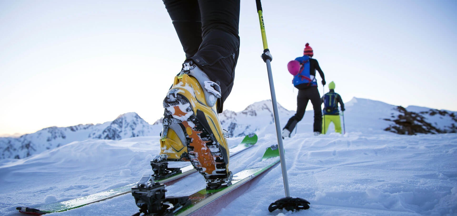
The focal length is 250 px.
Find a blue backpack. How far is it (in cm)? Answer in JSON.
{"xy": [304, 73], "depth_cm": 461.2}
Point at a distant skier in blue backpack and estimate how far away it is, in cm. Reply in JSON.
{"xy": [306, 91], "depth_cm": 457.0}
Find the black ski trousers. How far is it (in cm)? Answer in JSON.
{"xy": [302, 107], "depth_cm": 456.1}
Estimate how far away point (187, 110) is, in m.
1.495
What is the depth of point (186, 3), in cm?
199.2
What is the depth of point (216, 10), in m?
1.731
